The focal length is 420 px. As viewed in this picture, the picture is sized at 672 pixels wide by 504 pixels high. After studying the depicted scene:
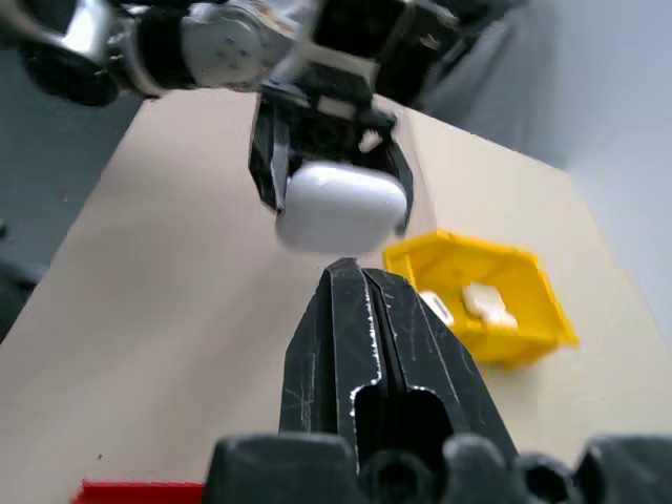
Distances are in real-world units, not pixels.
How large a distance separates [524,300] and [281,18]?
38.7 centimetres

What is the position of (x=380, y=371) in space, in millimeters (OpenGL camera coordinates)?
(7, -17, -61)

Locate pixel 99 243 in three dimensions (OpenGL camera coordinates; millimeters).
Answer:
(-199, 8, -356)

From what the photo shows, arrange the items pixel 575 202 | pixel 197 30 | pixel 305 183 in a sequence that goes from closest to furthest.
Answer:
pixel 305 183 → pixel 197 30 → pixel 575 202

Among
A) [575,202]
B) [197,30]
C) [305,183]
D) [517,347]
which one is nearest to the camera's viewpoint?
[305,183]

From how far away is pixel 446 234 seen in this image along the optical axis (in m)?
0.419

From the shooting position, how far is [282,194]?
163 millimetres

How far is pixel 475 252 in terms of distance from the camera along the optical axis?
435mm

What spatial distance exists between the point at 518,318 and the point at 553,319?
1.54 inches

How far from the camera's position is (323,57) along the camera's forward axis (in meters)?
0.214

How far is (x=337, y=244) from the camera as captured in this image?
172mm

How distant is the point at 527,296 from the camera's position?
18.73 inches

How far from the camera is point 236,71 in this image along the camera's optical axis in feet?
0.992

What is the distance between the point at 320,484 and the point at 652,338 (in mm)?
749

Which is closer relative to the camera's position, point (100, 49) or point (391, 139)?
point (391, 139)

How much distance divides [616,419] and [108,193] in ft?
1.953

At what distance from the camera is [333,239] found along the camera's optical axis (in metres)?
0.169

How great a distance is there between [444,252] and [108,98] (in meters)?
0.338

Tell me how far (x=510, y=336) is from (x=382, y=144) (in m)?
0.263

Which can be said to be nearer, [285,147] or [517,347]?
[285,147]

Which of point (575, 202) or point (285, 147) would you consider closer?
point (285, 147)

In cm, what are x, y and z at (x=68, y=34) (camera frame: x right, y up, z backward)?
(-19.4, 16.1, -30.5)

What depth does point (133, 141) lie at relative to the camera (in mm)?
448
